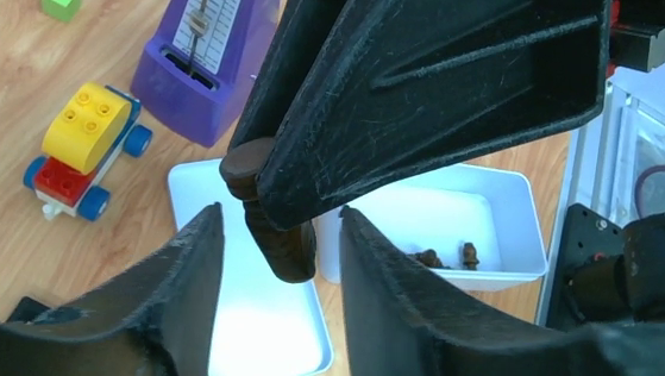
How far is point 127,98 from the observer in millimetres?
392

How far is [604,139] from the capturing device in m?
0.655

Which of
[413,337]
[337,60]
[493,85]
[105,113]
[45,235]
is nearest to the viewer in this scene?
[413,337]

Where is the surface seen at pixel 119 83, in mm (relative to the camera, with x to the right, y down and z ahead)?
(-192, -94, 444)

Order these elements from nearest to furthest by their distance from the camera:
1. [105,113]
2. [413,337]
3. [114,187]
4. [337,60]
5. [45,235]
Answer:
1. [413,337]
2. [337,60]
3. [105,113]
4. [45,235]
5. [114,187]

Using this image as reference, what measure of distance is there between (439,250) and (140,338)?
45.7 cm

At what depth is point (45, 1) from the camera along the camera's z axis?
1.402 ft

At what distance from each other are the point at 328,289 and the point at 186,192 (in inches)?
5.83

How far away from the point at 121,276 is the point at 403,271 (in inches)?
2.04

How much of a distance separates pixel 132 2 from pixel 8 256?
264mm

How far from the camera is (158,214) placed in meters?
0.417

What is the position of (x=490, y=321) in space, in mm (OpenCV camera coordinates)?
(21, 18, 74)

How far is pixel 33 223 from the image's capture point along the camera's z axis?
1.238 feet

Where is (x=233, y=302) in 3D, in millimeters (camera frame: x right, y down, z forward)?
(-80, 91, 411)

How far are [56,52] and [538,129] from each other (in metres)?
0.441

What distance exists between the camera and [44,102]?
41.3cm

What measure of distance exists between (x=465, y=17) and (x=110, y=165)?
1.180 ft

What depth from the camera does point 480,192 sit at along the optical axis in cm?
53.0

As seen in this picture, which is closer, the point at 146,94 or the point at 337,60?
the point at 337,60

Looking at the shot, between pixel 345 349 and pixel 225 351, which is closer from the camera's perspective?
pixel 225 351

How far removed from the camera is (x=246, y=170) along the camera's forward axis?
111 millimetres

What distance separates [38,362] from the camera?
0.040m

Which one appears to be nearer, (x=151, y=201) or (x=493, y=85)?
(x=493, y=85)
